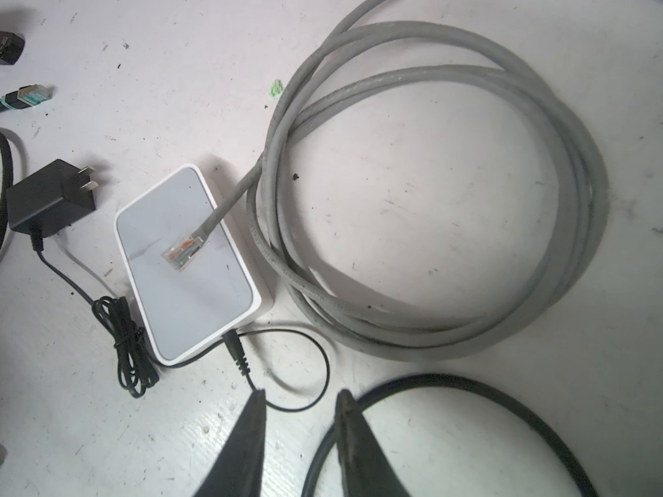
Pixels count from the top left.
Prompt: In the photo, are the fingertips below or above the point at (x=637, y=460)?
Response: Above

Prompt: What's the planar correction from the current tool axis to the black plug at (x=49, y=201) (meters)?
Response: Left 0.177 m, up 0.024 m

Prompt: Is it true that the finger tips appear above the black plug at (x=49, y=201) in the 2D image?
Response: No

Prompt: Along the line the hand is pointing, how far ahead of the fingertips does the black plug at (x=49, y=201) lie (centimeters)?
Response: 13.0 cm

